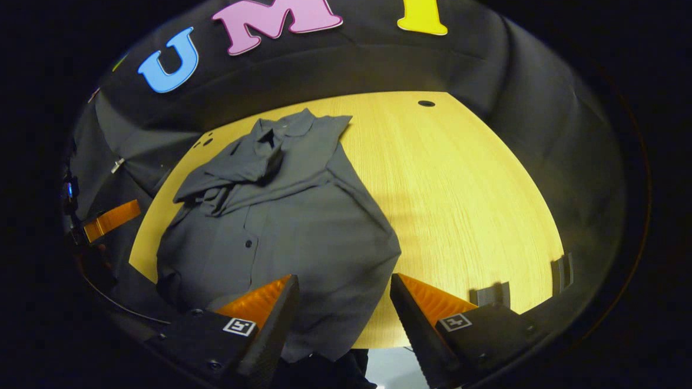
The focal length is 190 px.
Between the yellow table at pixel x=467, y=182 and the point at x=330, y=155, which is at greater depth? The point at x=330, y=155.
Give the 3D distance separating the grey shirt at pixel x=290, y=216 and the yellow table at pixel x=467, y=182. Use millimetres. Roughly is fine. About 296 millimeters.
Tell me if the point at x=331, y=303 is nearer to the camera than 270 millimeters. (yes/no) Yes.
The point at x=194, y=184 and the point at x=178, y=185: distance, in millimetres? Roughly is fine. About 350 millimeters.
